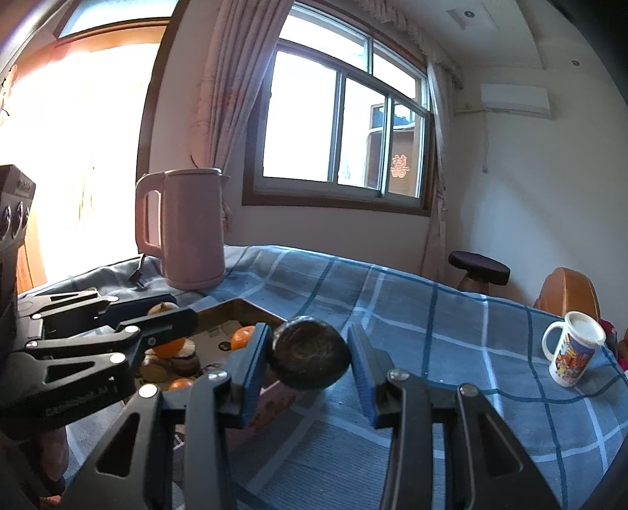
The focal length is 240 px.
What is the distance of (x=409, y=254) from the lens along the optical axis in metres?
2.181

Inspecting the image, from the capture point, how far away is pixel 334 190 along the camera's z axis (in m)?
1.542

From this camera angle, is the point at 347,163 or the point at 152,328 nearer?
the point at 152,328

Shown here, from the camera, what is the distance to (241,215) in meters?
1.195

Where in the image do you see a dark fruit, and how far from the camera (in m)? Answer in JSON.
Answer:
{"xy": [310, 359], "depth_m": 0.100}

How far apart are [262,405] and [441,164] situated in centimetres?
247.5

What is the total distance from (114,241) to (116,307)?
116.3 centimetres

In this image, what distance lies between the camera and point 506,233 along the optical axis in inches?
68.00

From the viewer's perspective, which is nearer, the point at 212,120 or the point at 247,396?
the point at 247,396

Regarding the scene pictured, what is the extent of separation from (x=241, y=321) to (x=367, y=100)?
1898 millimetres

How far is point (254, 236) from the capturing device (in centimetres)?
127.3

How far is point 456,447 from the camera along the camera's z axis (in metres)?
0.047

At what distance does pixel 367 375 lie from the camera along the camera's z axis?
8.0cm

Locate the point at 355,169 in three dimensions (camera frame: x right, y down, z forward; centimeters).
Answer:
(36.5, -73.6, 165.0)

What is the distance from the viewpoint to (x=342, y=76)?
125.9 centimetres

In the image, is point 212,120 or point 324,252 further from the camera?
point 324,252

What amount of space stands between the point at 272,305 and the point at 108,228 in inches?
41.95

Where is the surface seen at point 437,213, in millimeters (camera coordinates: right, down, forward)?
(1320, -556, 2133)
